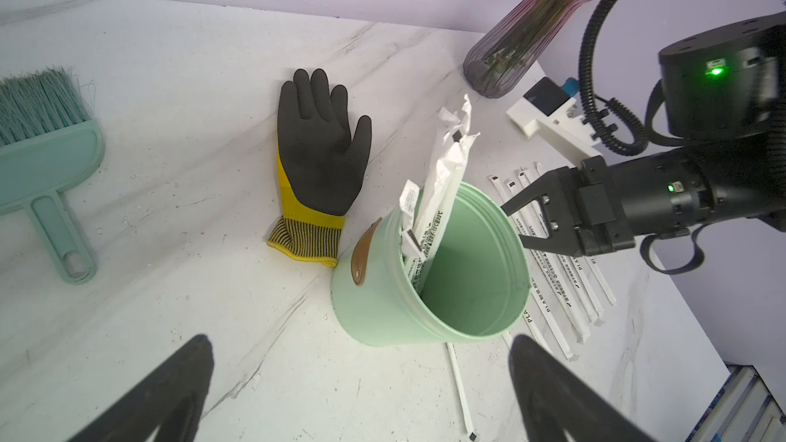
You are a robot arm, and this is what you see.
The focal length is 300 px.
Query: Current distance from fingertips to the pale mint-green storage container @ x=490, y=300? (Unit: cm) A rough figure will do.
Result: 17 cm
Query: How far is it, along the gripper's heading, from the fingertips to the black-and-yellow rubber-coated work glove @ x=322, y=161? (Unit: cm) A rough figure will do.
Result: 26 cm
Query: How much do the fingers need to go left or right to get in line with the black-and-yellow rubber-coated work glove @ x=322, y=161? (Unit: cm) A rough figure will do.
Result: Left 5 cm
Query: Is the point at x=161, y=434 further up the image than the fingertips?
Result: No
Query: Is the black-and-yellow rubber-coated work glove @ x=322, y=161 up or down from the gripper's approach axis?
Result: Down
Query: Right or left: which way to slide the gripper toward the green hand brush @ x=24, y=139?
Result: Left
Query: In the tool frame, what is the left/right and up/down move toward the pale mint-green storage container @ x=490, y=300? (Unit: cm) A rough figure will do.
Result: Right 10 cm, down 9 cm
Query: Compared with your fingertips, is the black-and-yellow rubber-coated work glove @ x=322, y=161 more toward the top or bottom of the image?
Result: Top
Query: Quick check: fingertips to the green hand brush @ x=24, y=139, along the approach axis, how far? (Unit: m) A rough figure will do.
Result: 0.19 m
